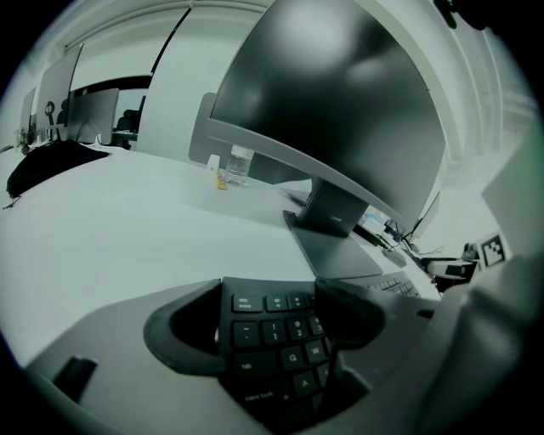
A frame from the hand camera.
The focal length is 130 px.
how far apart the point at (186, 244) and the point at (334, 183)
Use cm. 19.4
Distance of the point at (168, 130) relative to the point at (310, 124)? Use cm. 63.7
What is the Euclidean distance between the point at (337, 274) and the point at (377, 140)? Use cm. 19.9
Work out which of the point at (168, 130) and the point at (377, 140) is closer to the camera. point at (377, 140)
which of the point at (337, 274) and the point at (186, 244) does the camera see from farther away point at (337, 274)
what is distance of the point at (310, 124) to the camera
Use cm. 11.2
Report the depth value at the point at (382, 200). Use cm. 18.4
